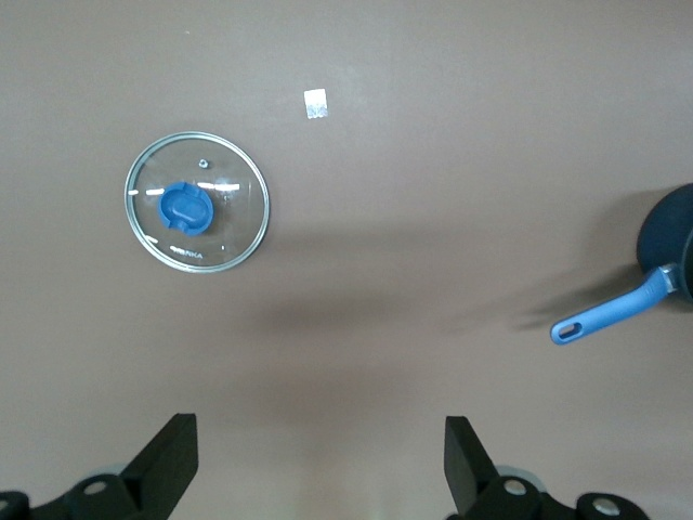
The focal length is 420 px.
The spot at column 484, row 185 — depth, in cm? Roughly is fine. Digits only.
53
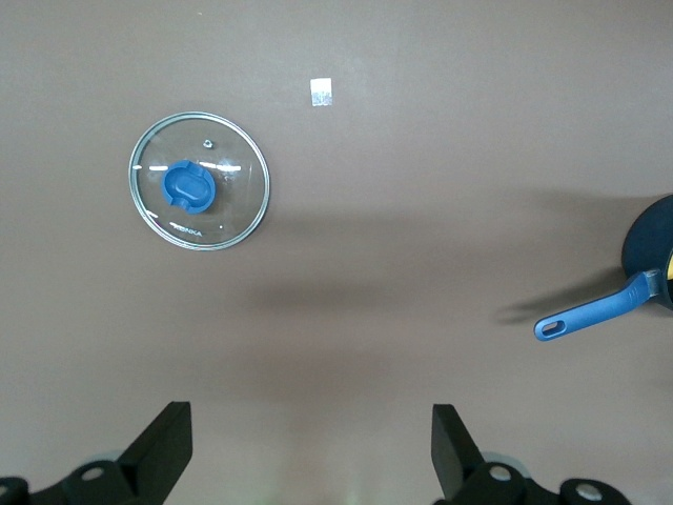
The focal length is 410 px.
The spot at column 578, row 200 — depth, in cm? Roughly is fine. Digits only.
54
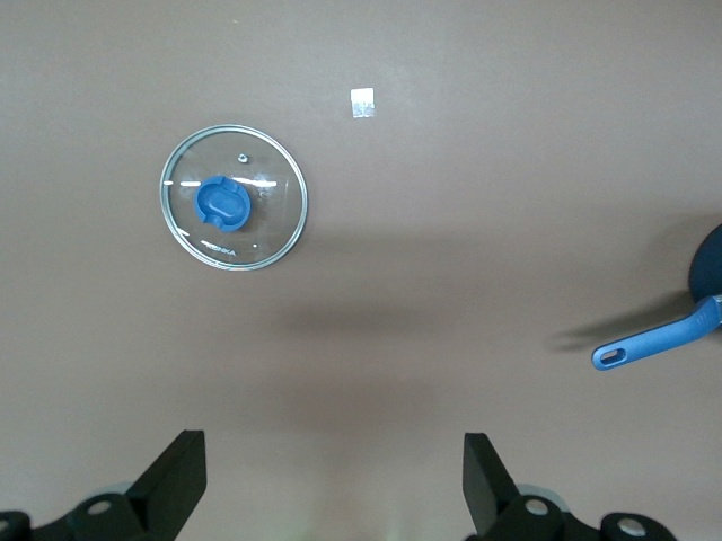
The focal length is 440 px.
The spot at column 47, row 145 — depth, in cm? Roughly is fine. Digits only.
50
